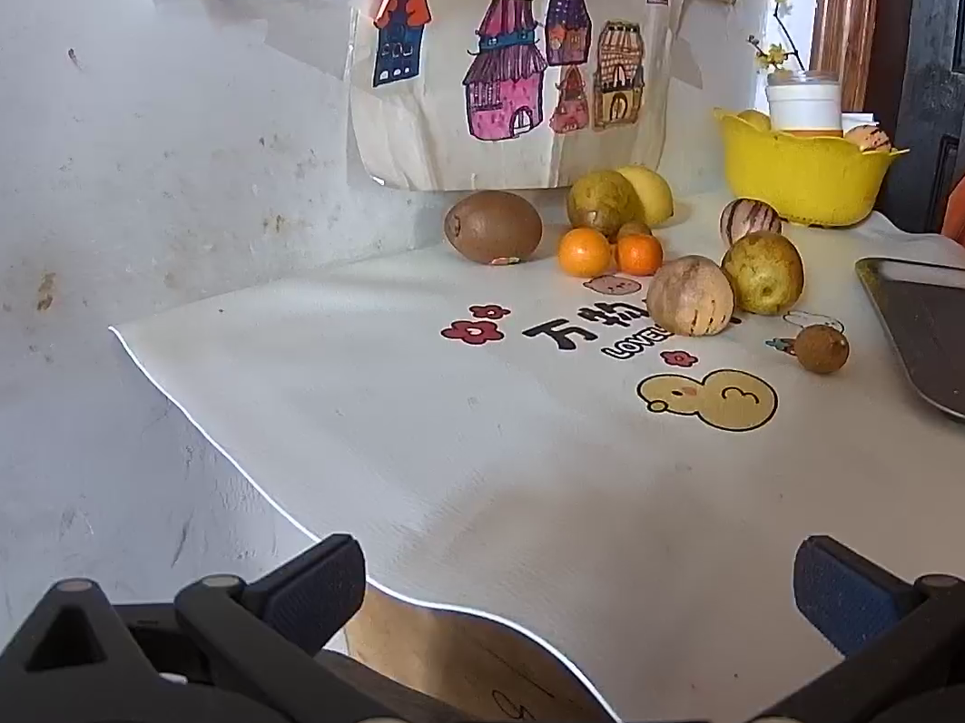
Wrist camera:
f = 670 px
Input: Which side of the frame, left or right, would you cut away to lose the brown kiwi while keeping the striped tan melon?
Output: Left
Input: Between the green-yellow pear and the brown kiwi, which would min() with key set to pixel x return, the brown kiwi or the green-yellow pear?
Output: The brown kiwi
